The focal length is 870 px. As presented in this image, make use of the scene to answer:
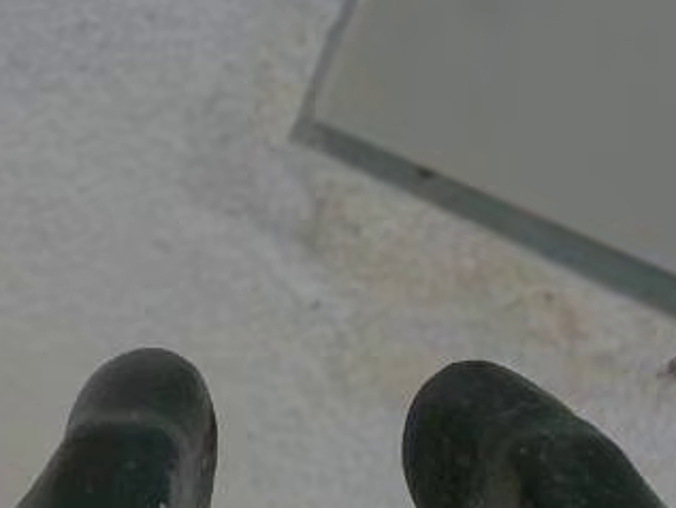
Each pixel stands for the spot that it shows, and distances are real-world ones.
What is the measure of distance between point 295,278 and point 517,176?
4.8cm

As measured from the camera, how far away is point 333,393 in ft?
0.620

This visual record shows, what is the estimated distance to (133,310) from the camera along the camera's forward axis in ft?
0.614

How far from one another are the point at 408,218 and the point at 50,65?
0.076 m

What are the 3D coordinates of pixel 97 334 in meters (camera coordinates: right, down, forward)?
(-0.054, 0.018, 0.190)

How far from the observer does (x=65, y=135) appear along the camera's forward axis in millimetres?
174

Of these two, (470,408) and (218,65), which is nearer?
(470,408)

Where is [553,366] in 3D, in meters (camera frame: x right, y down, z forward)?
(0.043, 0.023, 0.180)

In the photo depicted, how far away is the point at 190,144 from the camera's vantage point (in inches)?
6.78

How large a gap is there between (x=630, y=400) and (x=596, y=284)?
2.7 centimetres

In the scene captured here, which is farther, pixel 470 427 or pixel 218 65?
pixel 218 65

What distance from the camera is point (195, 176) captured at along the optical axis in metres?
0.174

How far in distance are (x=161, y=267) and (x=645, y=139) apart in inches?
3.81

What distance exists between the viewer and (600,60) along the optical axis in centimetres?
15.7

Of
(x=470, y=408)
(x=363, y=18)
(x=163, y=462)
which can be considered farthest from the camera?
(x=363, y=18)

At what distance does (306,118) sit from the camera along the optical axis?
0.551ft

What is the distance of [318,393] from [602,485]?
4.75 inches

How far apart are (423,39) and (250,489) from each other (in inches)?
4.26

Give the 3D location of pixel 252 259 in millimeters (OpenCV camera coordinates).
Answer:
(-18, 1, 180)

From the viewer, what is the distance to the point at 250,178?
0.569 ft

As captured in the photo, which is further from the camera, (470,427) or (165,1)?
(165,1)

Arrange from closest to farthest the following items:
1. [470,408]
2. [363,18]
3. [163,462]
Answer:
[163,462]
[470,408]
[363,18]

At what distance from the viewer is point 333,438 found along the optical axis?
193 mm
